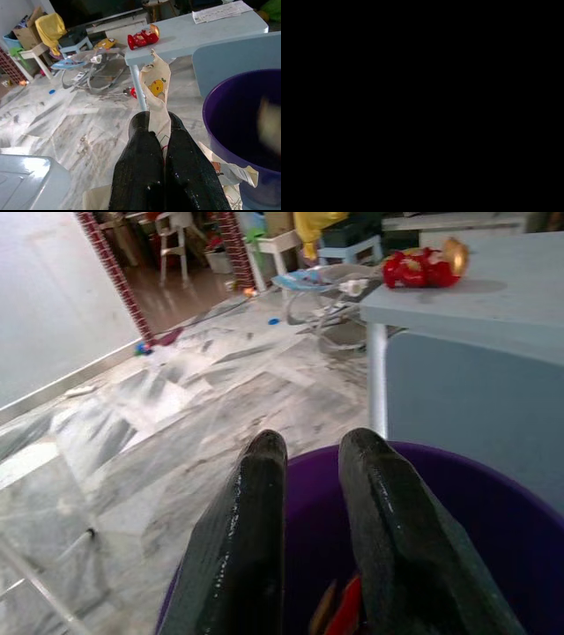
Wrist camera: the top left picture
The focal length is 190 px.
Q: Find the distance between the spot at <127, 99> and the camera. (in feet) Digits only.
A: 5.0
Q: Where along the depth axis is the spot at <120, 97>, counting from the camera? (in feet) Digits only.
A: 5.1
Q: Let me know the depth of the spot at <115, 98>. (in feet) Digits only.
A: 5.1
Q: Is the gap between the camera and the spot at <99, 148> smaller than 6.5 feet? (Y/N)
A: Y
